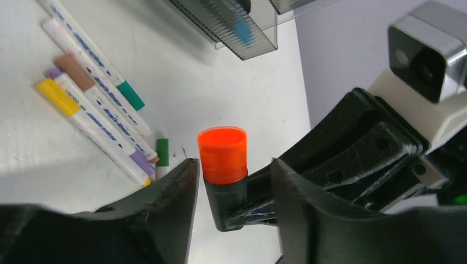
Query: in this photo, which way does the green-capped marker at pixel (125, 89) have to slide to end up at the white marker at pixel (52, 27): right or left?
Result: Left.
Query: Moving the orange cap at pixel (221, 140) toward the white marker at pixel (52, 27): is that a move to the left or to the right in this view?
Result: Left.
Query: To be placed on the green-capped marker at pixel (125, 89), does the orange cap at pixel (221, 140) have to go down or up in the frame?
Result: Up.
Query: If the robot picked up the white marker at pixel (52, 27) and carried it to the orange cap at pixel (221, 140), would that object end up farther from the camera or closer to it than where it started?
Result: Closer.
